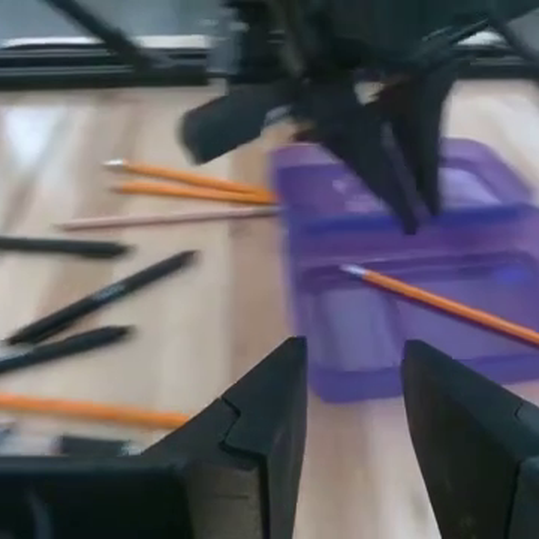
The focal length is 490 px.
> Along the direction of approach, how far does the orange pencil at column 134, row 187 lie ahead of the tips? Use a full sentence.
The forward distance from the fingertips along the approach axis to the orange pencil at column 134, row 187 is 34.8 cm.
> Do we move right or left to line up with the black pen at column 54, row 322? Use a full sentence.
Measured against the claw, the black pen at column 54, row 322 lies left.
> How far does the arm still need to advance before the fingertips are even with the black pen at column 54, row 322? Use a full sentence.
Looking down the gripper's axis, the fingertips are behind the black pen at column 54, row 322 by 19.9 cm.
